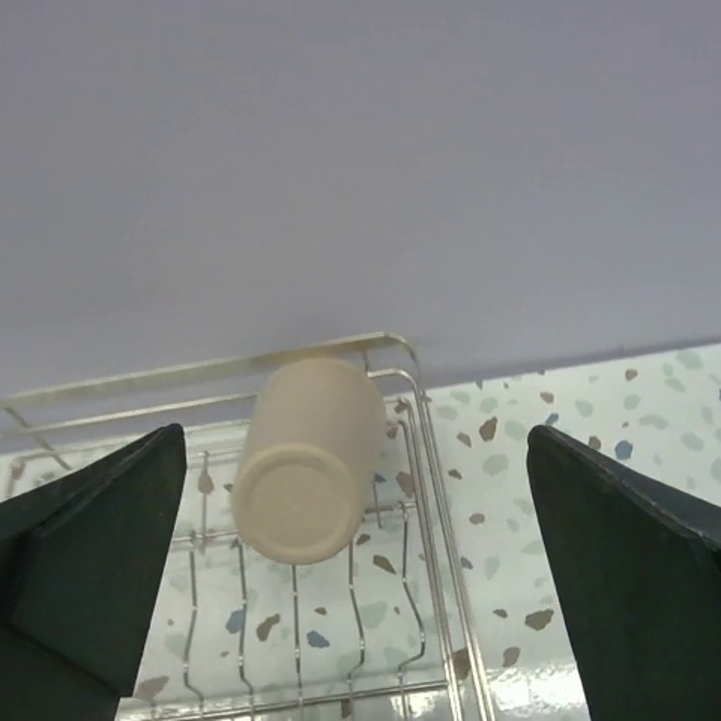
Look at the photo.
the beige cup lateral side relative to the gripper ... Left
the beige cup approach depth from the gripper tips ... 7 cm
